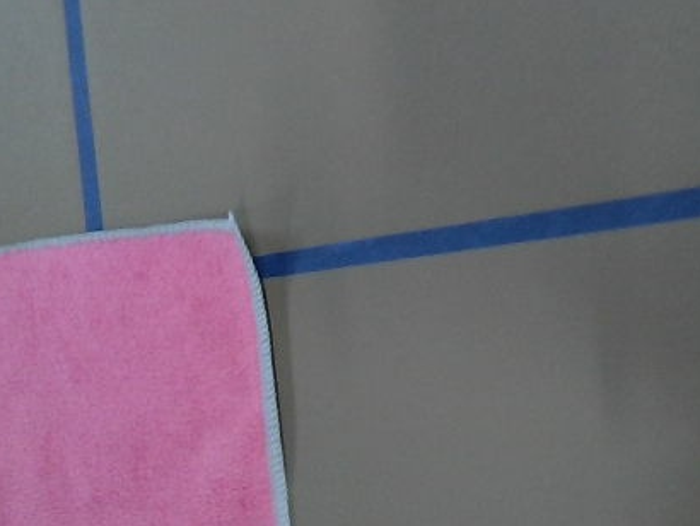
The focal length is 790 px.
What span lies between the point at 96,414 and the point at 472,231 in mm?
189

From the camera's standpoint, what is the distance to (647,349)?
24.7cm

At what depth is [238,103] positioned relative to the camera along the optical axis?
12.88 inches

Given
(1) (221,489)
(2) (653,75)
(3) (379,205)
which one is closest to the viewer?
(2) (653,75)

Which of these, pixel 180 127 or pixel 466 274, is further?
pixel 180 127

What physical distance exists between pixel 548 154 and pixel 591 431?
3.69 inches

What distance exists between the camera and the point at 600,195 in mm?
256

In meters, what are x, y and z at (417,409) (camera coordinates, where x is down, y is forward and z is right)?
(0.053, 0.284, 0.025)

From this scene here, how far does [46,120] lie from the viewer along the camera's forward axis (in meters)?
0.378

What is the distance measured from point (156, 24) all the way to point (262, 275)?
12.2 cm

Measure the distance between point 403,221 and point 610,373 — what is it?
9.1 centimetres

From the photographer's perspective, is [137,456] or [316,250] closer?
[316,250]

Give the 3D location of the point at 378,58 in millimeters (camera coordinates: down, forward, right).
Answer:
(-76, 297, 11)

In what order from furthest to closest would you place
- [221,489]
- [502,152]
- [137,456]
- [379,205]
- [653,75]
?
1. [137,456]
2. [221,489]
3. [379,205]
4. [502,152]
5. [653,75]

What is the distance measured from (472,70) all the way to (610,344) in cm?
10.7

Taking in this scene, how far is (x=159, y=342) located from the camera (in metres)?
0.339

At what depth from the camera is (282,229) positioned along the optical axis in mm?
315

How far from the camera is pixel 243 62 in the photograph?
32.7cm

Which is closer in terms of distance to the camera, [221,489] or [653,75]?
[653,75]

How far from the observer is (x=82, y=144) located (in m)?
0.366

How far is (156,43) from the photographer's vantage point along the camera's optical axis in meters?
0.349

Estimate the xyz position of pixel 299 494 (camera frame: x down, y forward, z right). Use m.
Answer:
(0.090, 0.305, -0.020)

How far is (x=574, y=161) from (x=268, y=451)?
0.160m
